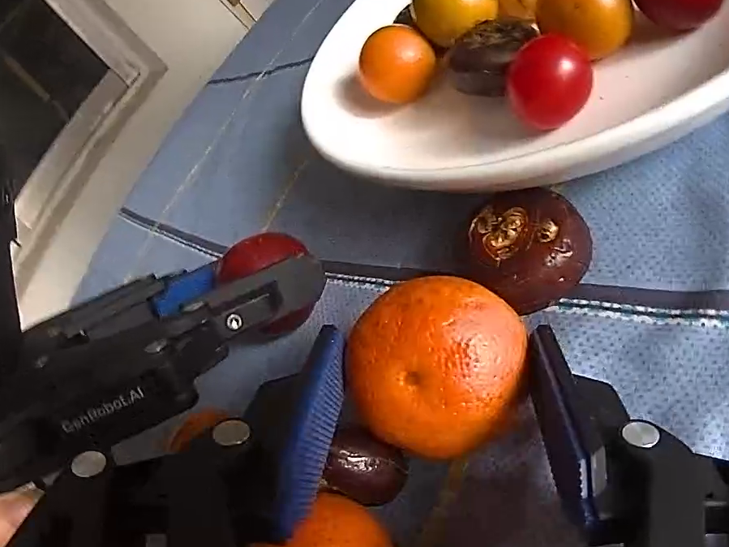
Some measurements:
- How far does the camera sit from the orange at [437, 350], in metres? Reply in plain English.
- The orange at [437, 350] has a depth from the camera of 0.108 metres.
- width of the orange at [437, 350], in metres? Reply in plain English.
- The orange at [437, 350] measures 0.042 metres across.
